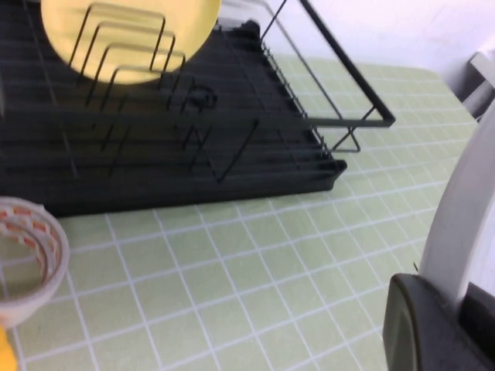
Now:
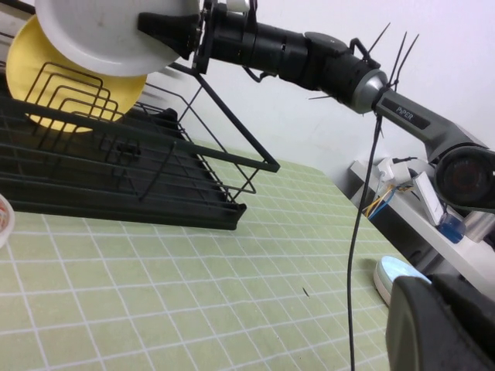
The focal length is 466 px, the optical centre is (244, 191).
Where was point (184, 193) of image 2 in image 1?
[270, 151]
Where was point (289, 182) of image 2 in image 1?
[396, 100]
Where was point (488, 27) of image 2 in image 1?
out of view
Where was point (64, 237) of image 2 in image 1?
[133, 245]
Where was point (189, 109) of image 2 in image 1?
[274, 22]
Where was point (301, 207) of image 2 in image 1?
[410, 137]
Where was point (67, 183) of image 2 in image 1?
[132, 167]
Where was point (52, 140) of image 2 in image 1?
[115, 101]
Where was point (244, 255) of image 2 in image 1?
[342, 227]
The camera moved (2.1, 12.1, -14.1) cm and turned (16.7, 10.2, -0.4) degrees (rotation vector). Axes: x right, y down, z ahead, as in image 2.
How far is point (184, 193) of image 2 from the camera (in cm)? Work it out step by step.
Match in image 1: (270, 151)
Lens distortion: small
Corrected for the turn = (270, 151) rotated by (-16.7, -10.2, 0.4) degrees = (186, 289)
Disparity in y = 289 - 193 = 96 px
Pixels from centre = 289 - 191 = 98 px
Depth = (focal length × move down - pixels from centre × move ahead) / disparity = (466 × 12.1 - 98 × (-14.1)) / 96 = (5638.6 - (-1381.8)) / 96 = 7020.4 / 96 = 73.1 cm
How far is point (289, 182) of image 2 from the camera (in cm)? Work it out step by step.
Match in image 1: (396, 100)
Lens distortion: small
Corrected for the turn = (396, 100) rotated by (-16.7, -10.2, 0.4) degrees = (307, 239)
Disparity in y = 239 - 182 = 57 px
Pixels from centre = 239 - 191 = 48 px
Depth = (focal length × move down - pixels from centre × move ahead) / disparity = (466 × 12.1 - 48 × (-14.1)) / 57 = (5638.6 - (-676.8)) / 57 = 6315.4 / 57 = 110.8 cm
